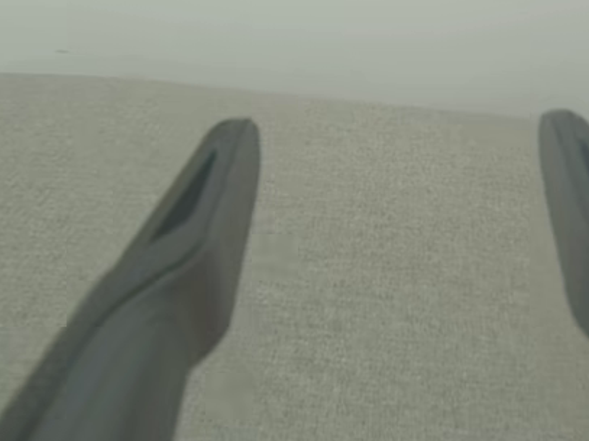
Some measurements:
[request] I'd like the distance from the camera to the spot at (582, 167).
A: 5.2cm
B: 8.6cm
[reply] B
[request] how far away is the spot at (282, 385) from the camera in this shot
A: 28.3cm
B: 40.4cm
[reply] A
[request] Which lies at a shorter distance from the camera: the spot at (226, 404) or the spot at (363, 38)?
A: the spot at (363, 38)
B: the spot at (226, 404)
[reply] B
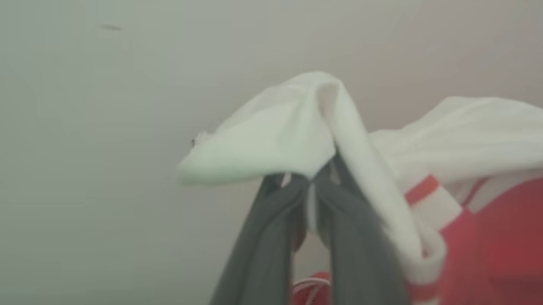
[request] I'd like the distance from the camera to the pale wall at (71, 1).
A: 37.3cm
B: 22.8cm
[reply] B
[request] how far away is the spot at (181, 205) from the camera in this shot
A: 69.4cm
B: 32.3cm
[reply] B
[request] Which lies at a shorter distance from the camera: the spot at (17, 293) or the spot at (65, 178)?
A: the spot at (65, 178)
B: the spot at (17, 293)
[reply] A
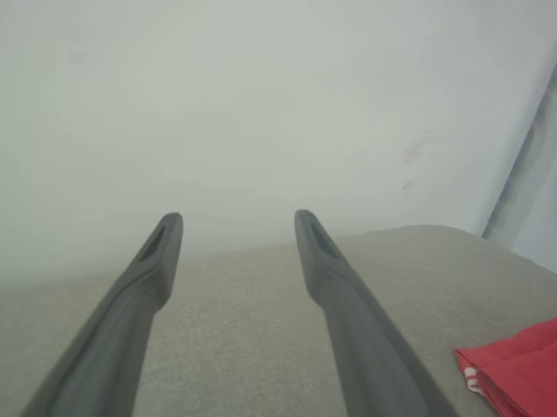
[request] I'd like the distance from the camera to the spot at (536, 48).
A: 160.9cm
B: 82.4cm
[reply] B
[request] how far away is the spot at (168, 32) from the camera in this shot
A: 39.7cm
B: 7.2cm
C: 12.8cm
D: 22.5cm
[reply] A
[request] Which lies at a shorter distance from the camera: the spot at (480, 249) or the spot at (427, 95)?
A: the spot at (427, 95)
B: the spot at (480, 249)
[reply] B
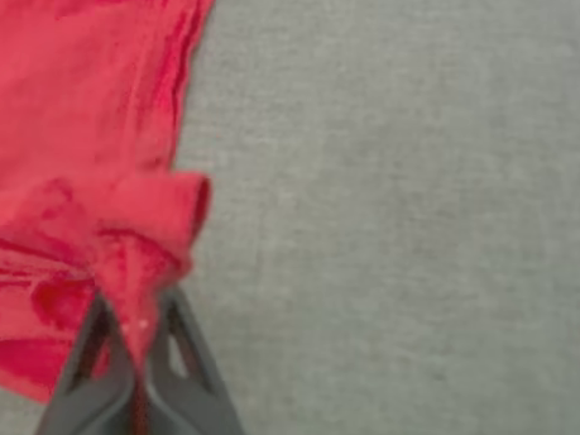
[request] I'd like the distance from the camera to the spot at (556, 226).
A: 58.3cm
B: 19.1cm
C: 33.4cm
D: 10.9cm
[reply] B
[request] how far away is the spot at (487, 285) from the camera in this shot
A: 17.8cm
B: 4.0cm
C: 8.5cm
[reply] A
[request] Which lies at a shorter distance from the camera: the spot at (428, 86) or the spot at (521, 306)?
A: the spot at (428, 86)
B: the spot at (521, 306)
[reply] B
